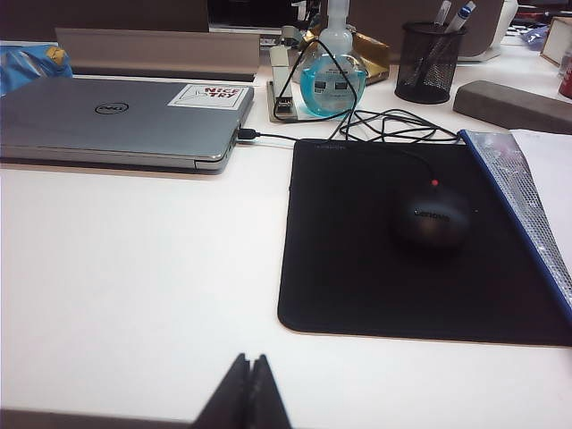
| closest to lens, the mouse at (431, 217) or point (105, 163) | the mouse at (431, 217) |
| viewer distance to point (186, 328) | 25.9 centimetres |
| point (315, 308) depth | 27.0 centimetres |
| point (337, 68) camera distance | 51.2 centimetres |
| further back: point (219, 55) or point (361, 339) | point (219, 55) |
